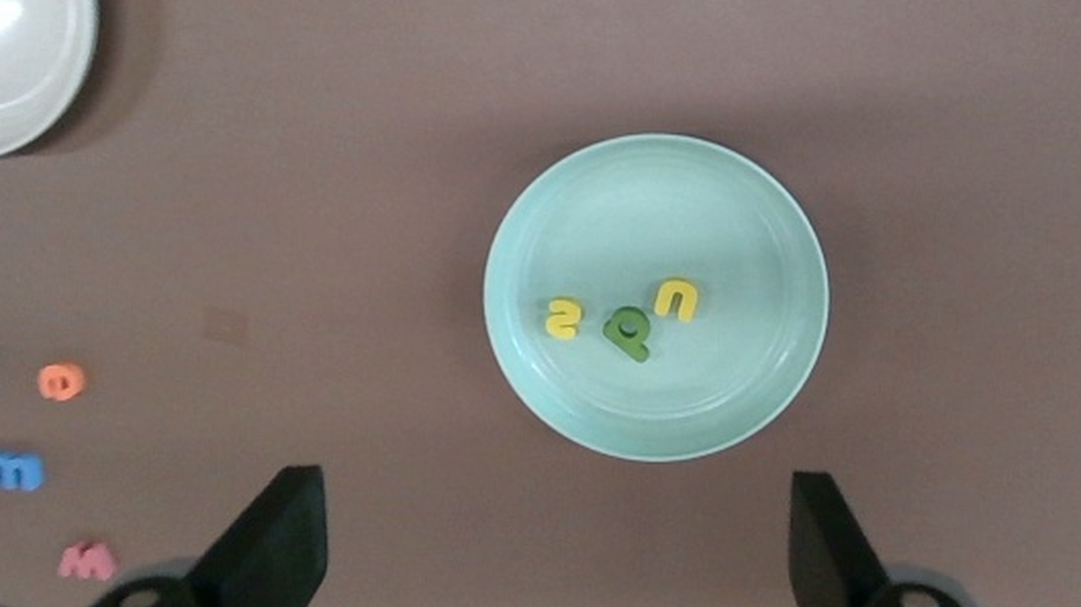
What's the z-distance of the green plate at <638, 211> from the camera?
46.9 cm
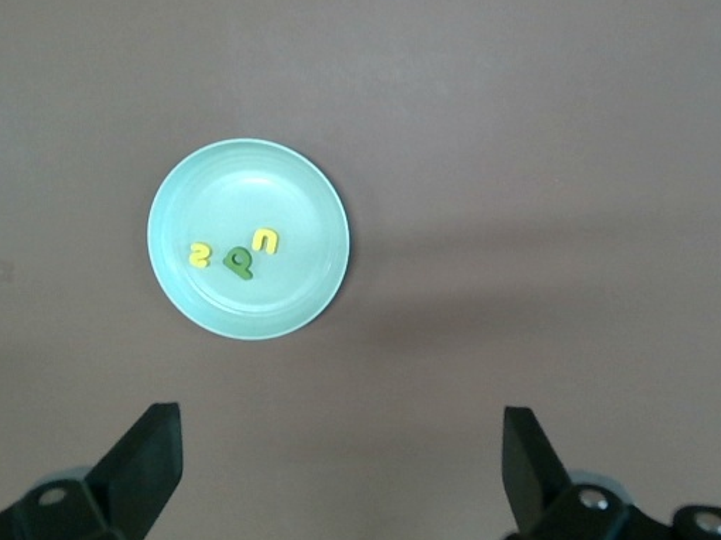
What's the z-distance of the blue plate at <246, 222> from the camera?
55.4 cm
